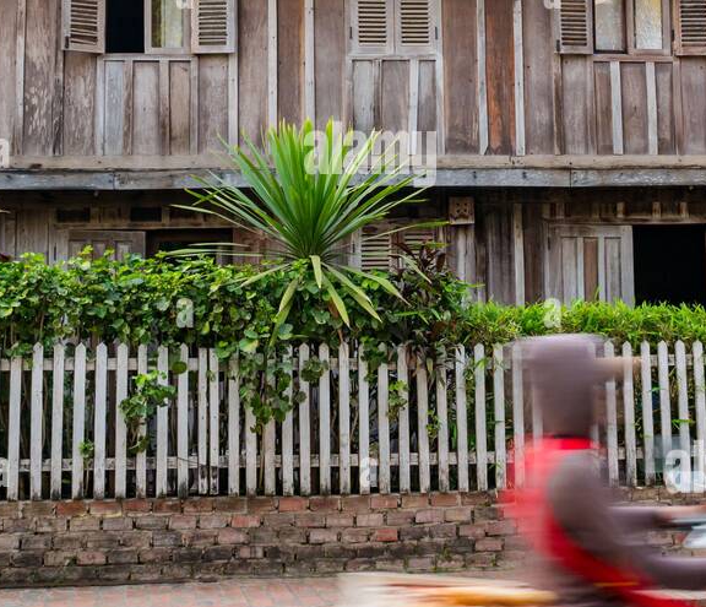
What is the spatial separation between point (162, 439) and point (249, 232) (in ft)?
14.5

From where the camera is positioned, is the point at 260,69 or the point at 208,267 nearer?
the point at 208,267

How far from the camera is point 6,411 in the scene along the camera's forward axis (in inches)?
351

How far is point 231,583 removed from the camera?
888 cm

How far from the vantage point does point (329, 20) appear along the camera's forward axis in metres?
13.1

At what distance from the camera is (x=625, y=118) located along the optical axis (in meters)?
13.2

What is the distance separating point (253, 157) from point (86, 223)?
418 cm

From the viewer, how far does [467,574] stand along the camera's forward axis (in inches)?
358

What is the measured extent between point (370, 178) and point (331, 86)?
395 centimetres

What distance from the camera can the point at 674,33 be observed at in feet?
43.8

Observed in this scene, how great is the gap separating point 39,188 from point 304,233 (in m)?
4.49

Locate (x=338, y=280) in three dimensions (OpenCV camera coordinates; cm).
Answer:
(-10, -17, 895)

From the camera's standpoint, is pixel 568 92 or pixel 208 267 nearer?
pixel 208 267

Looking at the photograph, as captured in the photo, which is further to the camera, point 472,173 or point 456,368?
point 472,173

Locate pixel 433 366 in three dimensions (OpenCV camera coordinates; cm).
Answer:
(59, 46, 923)

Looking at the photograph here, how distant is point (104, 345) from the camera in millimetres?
8875

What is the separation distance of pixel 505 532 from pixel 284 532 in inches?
63.2

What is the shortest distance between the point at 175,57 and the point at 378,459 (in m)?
5.67

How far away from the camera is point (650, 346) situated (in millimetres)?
9504

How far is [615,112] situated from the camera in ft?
43.3

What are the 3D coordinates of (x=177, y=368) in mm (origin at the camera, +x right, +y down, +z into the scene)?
(-1259, 459, 8998)
